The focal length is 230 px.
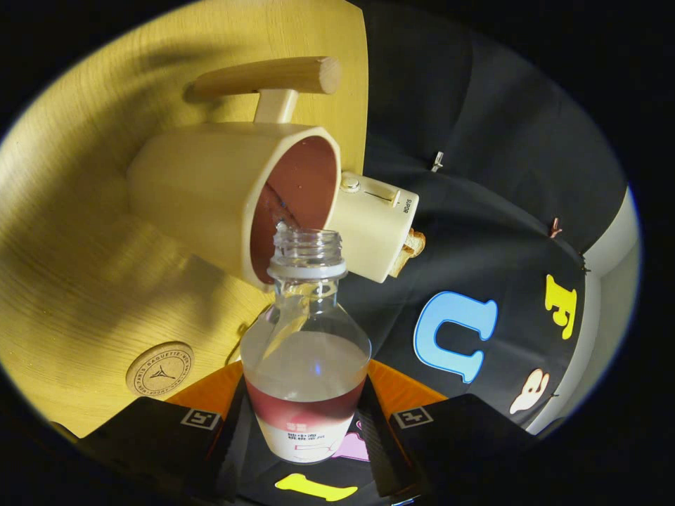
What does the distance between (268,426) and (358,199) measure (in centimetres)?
35.0

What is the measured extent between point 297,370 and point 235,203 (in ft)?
0.25

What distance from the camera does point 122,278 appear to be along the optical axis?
104mm

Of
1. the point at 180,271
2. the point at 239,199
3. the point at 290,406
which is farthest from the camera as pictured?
the point at 180,271

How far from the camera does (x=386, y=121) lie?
2.756 feet

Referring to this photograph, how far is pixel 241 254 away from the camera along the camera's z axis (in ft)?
0.22

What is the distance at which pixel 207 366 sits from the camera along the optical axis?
231mm

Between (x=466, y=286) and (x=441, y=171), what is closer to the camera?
(x=466, y=286)

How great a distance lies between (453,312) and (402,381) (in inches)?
25.48

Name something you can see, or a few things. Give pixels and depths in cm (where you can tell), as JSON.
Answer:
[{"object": "cup", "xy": [233, 194], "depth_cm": 5.9}, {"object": "light wooden table", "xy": [65, 232]}, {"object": "bottle", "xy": [305, 351], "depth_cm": 8.5}]

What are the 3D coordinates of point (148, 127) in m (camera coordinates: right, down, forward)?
(-0.109, -0.091, 0.082)

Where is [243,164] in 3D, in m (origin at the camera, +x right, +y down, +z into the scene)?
(-0.027, -0.031, 0.060)

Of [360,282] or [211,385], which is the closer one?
[211,385]

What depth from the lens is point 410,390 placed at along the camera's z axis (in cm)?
9.1

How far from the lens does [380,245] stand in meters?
0.38

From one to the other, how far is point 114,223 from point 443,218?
936 mm

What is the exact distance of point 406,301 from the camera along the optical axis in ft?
2.16

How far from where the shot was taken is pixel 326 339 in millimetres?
90
